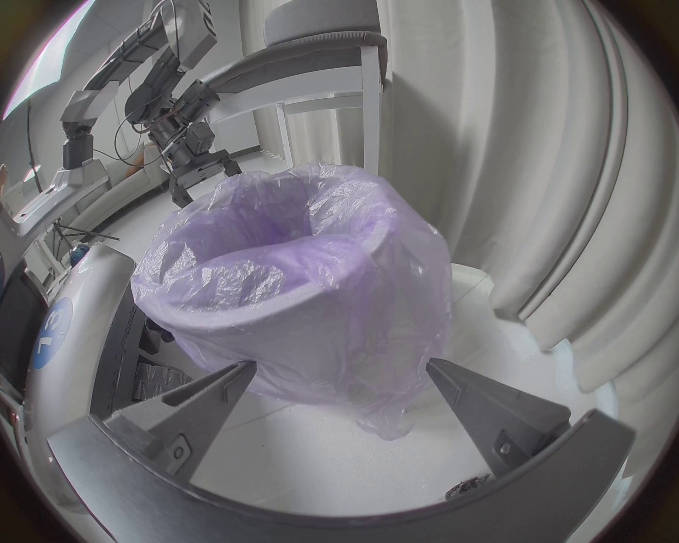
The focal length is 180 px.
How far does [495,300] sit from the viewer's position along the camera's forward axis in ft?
0.92

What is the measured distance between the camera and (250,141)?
6.847 ft

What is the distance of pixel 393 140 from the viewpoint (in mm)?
390

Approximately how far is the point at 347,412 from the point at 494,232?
42.0cm

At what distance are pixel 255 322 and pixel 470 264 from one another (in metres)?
0.45

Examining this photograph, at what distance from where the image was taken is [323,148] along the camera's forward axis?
2.520ft

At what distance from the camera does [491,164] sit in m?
0.22

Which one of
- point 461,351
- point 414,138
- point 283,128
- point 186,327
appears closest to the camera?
point 186,327

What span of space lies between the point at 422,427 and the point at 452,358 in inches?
5.00

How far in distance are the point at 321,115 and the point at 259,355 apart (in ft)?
2.89

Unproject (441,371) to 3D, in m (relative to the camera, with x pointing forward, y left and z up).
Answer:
(0.074, -0.048, -0.048)

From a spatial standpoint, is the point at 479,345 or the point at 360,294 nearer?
the point at 360,294

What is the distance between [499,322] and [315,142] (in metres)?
0.98

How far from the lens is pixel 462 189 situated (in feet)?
0.99

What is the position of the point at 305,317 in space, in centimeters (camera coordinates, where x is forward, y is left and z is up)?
(8.4, 1.6, -2.1)

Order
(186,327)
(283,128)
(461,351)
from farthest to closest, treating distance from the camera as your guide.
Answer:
(283,128)
(461,351)
(186,327)

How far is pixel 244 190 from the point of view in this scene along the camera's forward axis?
0.21 metres

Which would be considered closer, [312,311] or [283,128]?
[312,311]

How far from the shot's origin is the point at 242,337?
0.08 m

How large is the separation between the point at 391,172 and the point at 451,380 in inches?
20.07

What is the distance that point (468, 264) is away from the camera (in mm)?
370

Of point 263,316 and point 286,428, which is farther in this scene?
point 286,428

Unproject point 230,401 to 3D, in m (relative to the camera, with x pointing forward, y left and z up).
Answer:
(0.063, 0.049, -0.058)
